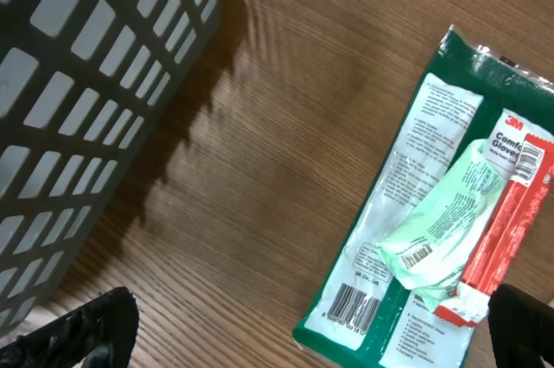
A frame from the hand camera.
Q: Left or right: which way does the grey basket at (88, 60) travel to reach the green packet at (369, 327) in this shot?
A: right
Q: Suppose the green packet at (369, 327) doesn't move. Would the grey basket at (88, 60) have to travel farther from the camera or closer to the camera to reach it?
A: farther
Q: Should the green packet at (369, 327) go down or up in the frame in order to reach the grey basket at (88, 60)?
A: up
